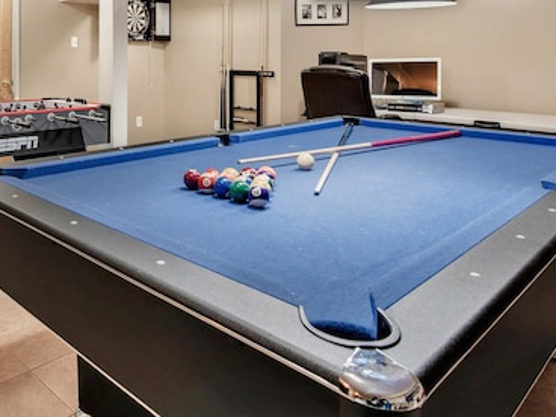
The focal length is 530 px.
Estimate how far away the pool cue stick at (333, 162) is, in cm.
182.2
